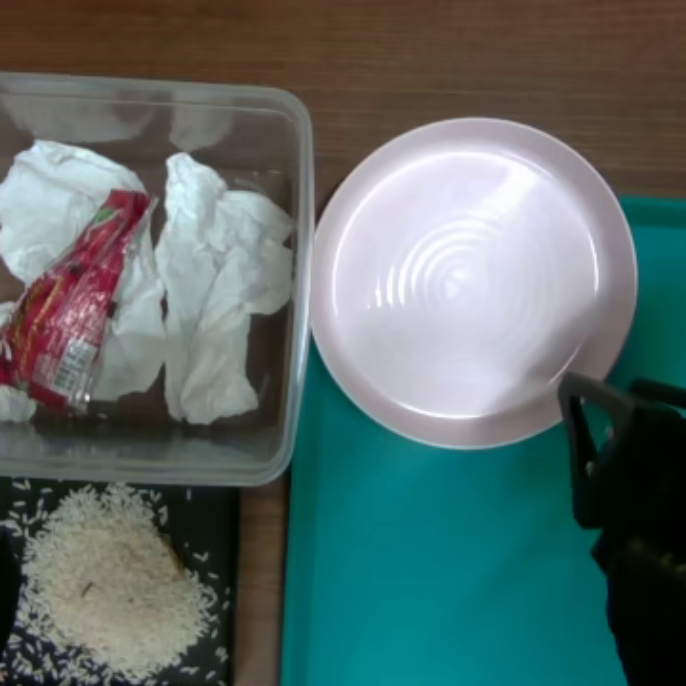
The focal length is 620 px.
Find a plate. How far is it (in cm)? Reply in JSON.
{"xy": [473, 294], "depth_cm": 37.2}
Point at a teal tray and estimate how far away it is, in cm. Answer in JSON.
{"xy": [448, 587], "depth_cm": 38.0}
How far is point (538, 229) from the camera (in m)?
0.364
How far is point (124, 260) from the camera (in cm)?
35.1
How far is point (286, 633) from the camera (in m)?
0.376
